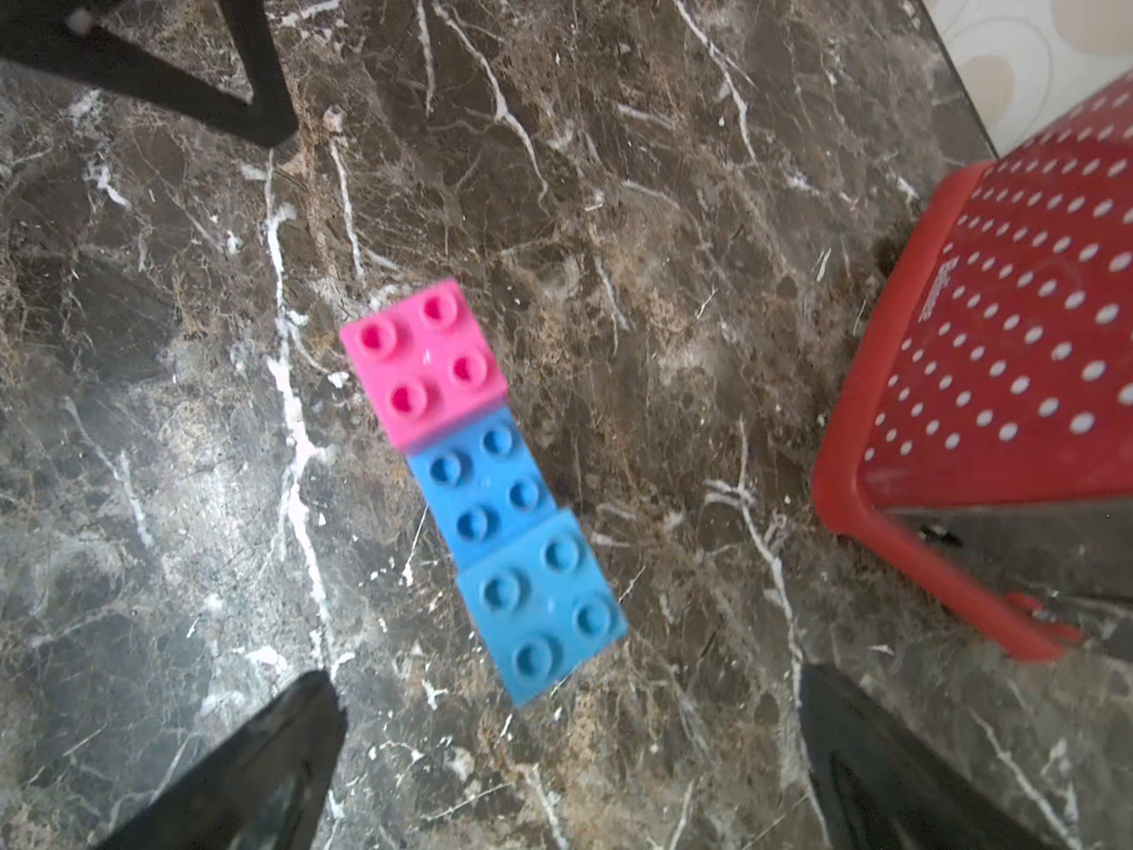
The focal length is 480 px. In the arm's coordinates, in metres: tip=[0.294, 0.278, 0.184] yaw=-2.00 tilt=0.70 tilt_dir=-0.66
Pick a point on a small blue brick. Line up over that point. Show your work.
Small blue brick: at (544, 609)
Going straight down, the gripper lands at: (557, 672)
Gap right in the picture ≈ -0.003 m
Gap up in the picture ≈ 0.013 m
Picture right, in the arm's axes = (cos(yaw), sin(yaw)) = (cos(-2.00), sin(-2.00)) = (-0.416, -0.909)
Picture up, in the arm's axes = (-sin(yaw), cos(yaw)) = (0.909, -0.416)
Move = gap right * picture right + gap up * picture up = -0.003 * (-0.416, -0.909) + 0.013 * (0.909, -0.416) = (0.013, -0.003) m
New position = tip + move = (0.294, 0.278) + (0.013, -0.003) = (0.307, 0.275) m
Length of the move = sqrt(0.013^2 + (-0.003)^2) = 0.013 m
Lined up before moving (within 0.02 m)? 0.013 < 0.02, so yes
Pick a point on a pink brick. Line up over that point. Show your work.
Pink brick: at (421, 358)
Going straight down, the gripper lands at: (557, 672)
Gap right in the picture ≈ -0.035 m
Gap up in the picture ≈ 0.069 m
Picture right, in the arm's axes = (cos(yaw), sin(yaw)) = (cos(-2.00), sin(-2.00)) = (-0.416, -0.909)
Picture up, in the arm's axes = (-sin(yaw), cos(yaw)) = (0.909, -0.416)
Move = gap right * picture right + gap up * picture up = -0.035 * (-0.416, -0.909) + 0.069 * (0.909, -0.416) = (0.077, 0.003) m
New position = tip + move = (0.294, 0.278) + (0.077, 0.003) = (0.371, 0.281) m
Length of the move = sqrt(0.077^2 + 0.003^2) = 0.077 m
Lined up before moving (within 0.02 m)? 0.077 >= 0.02, so no
